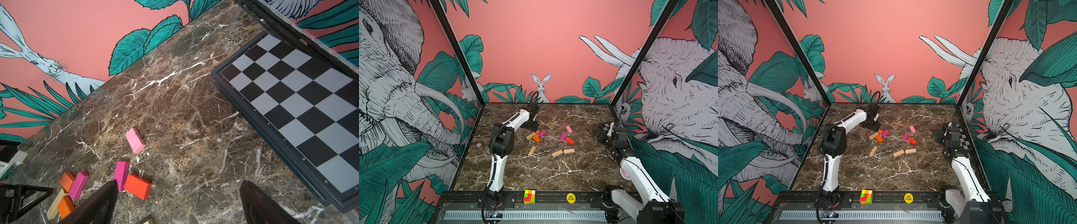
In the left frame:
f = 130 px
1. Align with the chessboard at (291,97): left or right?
Right.
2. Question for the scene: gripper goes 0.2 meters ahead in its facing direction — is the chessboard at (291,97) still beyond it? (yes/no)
No.
